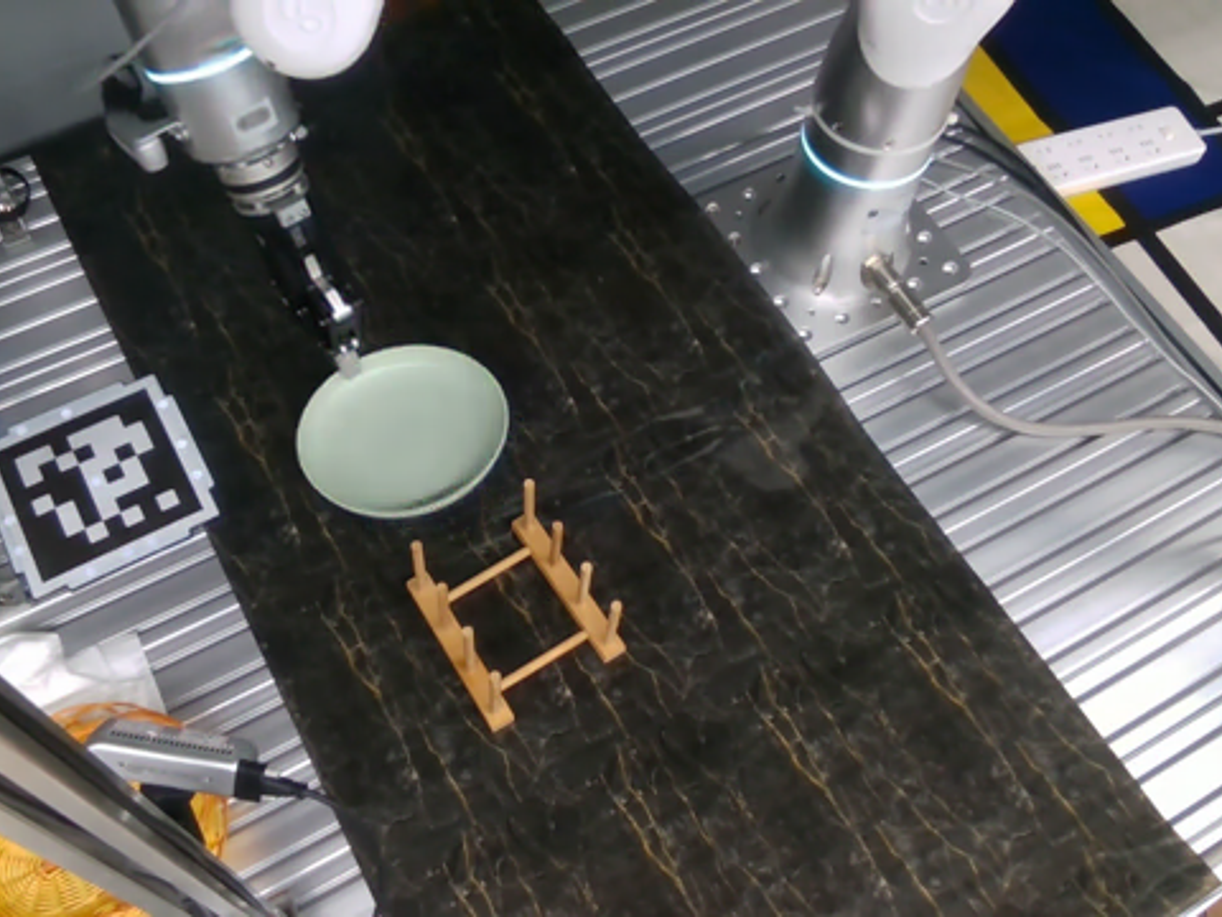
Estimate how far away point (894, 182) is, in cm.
107.4
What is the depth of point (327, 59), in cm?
78.6
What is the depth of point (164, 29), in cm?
86.6
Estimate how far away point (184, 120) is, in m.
0.92
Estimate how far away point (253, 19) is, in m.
0.77
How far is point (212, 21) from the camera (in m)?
0.87
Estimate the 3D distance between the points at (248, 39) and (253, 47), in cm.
0.6
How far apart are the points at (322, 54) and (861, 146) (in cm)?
49.4
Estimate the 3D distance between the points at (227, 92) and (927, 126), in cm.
58.5
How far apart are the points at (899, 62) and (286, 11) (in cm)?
48.8
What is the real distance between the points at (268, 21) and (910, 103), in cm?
53.0
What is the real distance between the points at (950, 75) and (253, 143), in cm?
56.9
